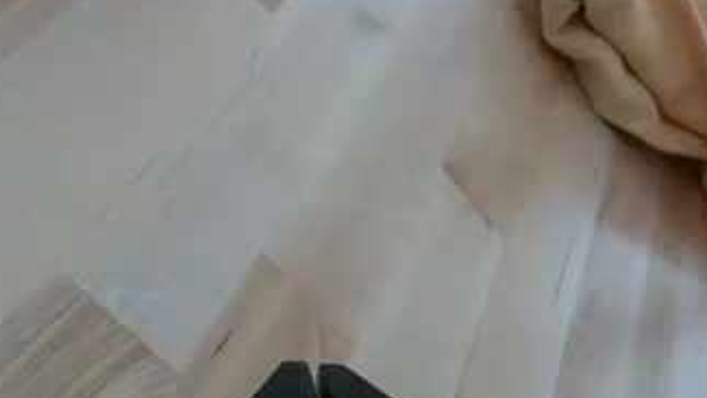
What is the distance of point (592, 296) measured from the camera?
320mm

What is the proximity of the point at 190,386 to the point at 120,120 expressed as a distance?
0.241ft

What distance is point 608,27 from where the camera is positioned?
37.1 centimetres

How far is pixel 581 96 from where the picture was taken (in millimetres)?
383

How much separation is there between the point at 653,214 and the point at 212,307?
0.917 ft

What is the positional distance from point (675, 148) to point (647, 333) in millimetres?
115

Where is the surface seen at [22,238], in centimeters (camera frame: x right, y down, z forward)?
(-7.7, 0.9, 15.6)

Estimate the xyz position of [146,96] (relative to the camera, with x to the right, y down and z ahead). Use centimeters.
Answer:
(-5.8, -2.9, 19.5)

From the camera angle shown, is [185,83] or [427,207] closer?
[185,83]

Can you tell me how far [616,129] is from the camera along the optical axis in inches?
15.65

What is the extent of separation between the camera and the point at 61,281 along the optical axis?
158mm

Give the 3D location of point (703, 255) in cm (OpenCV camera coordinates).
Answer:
(19.0, 3.3, 41.5)

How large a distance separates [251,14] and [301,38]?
0.021 m

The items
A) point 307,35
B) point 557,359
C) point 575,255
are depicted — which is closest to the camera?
point 307,35

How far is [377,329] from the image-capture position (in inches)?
8.82

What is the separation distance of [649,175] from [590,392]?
155mm

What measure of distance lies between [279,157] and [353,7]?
0.083 m

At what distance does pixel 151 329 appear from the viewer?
0.558 feet

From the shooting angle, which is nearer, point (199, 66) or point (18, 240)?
point (18, 240)

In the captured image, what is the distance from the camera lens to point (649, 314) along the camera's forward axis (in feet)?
1.145

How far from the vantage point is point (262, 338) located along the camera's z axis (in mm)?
192

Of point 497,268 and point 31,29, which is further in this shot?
point 497,268

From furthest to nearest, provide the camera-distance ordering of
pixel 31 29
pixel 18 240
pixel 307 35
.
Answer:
pixel 307 35 → pixel 31 29 → pixel 18 240
